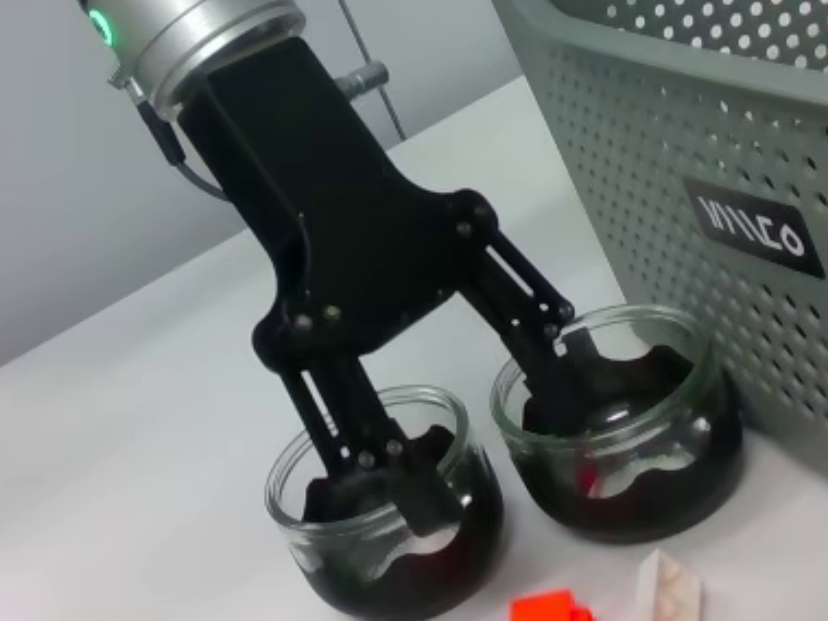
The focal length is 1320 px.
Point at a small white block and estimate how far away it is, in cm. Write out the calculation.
Location: (669, 591)
Opposite edges: (639, 601), (700, 601)
Span in the image = 700 - 639 = 61 px
Actual span ≈ 1.8 cm
Depth = focal length × actual span / span in the image = 1320 × 1.8 / 61 = 39.0 cm
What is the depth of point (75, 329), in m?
0.815
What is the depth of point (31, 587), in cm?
56.5
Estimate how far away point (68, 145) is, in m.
0.862
